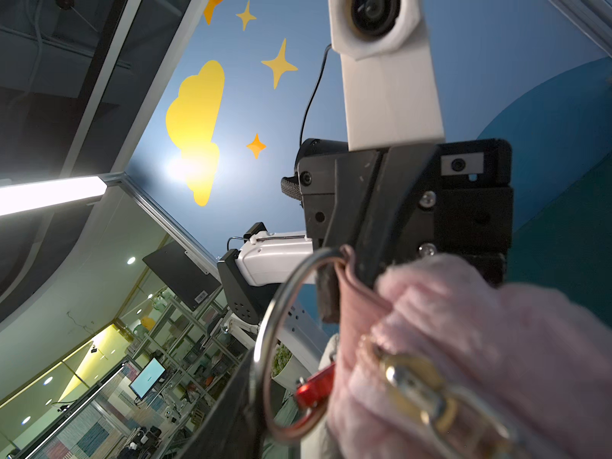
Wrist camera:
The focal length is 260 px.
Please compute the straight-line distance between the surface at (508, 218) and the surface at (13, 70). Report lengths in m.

My estimate is 2.847 metres.

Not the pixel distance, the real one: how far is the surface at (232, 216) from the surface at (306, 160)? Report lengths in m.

Best guess: 0.690 metres.

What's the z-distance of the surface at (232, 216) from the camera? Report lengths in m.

0.801 metres or so.

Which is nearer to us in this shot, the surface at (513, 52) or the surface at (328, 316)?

The surface at (328, 316) is the nearer one.

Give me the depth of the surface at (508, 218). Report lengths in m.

I'd estimate 0.128 metres.

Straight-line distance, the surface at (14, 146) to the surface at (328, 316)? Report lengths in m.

Close to 3.112 metres.

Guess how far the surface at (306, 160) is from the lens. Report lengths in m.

It's 0.152 metres away.

